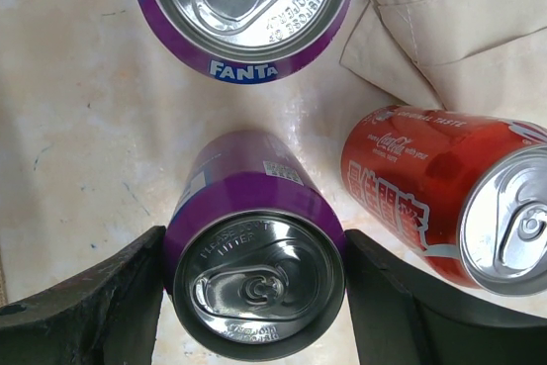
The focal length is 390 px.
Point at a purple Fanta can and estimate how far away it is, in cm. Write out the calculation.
Pixel: (246, 12)
Edge pixels: (143, 13), (345, 13)
Size in pixels = 345 - 143 = 202 px
Real size ≈ 5.6 cm
Depth = focal length × real size / size in pixels = 390 × 5.6 / 202 = 10.8 cm
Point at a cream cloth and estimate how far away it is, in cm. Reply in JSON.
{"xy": [473, 27], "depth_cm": 18.8}
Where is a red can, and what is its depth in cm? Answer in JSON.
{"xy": [482, 194], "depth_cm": 12.3}
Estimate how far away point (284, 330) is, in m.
0.124
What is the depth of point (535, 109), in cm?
21.3
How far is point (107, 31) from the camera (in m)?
0.199
